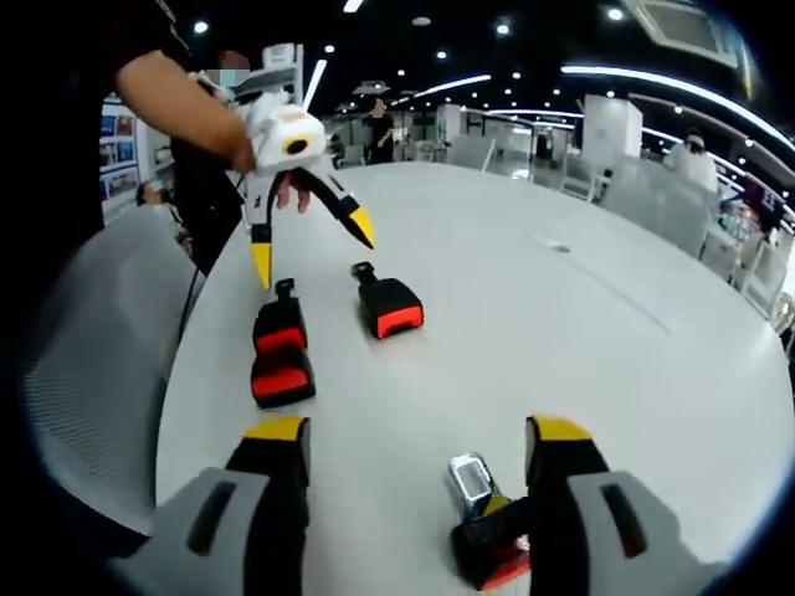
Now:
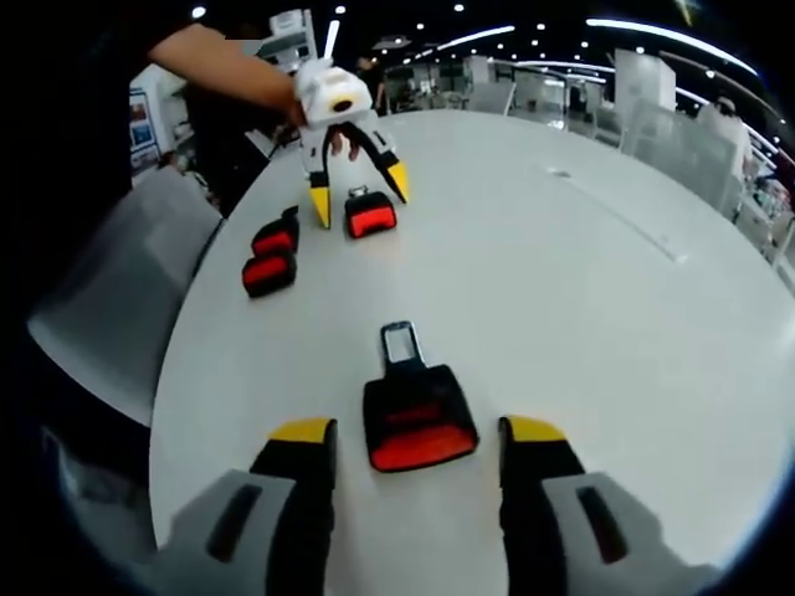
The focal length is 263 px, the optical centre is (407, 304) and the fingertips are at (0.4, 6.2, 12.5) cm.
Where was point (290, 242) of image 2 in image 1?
[300, 339]
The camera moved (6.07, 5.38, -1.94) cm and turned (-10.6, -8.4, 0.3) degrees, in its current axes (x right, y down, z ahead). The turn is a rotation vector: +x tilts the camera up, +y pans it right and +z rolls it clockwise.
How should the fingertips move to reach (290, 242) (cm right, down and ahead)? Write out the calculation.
Same point in image 1: (300, 339)
Lens distortion: too large to triangulate
Depth ≈ 25.1 cm
Right of the camera ≈ -12.4 cm
Down from the camera ≈ -6.5 cm
From the fingertips = (right, down, depth) - fingertips = (-12.4, -6.5, 25.1) - (0.4, 6.2, 12.5) = (-12.8, -12.7, 12.6) cm
Between the fingers? no
